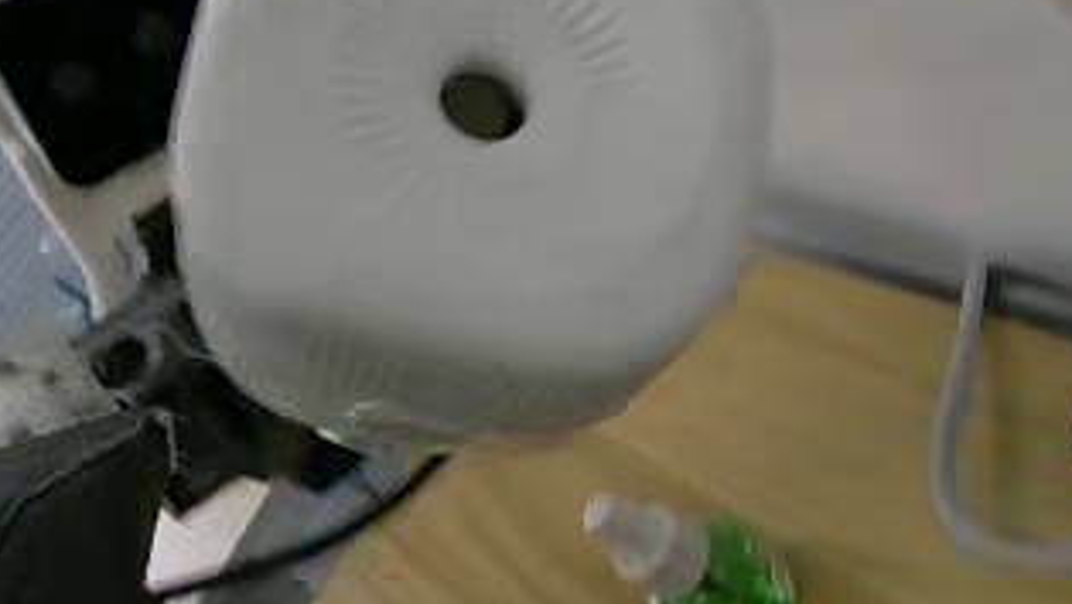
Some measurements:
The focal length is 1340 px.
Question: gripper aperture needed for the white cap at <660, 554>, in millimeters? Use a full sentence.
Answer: The real width of the white cap at <660, 554> is roughly 26 mm.

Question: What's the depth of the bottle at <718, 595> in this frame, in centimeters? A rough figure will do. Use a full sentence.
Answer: The camera is separated from the bottle at <718, 595> by 43 cm.

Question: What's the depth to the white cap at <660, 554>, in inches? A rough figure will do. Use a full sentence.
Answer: The distance from the camera to the white cap at <660, 554> is 16 in.

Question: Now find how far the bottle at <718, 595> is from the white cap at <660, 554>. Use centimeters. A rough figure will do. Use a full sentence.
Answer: A string stretched from the white cap at <660, 554> to the bottle at <718, 595> would measure 3 cm.

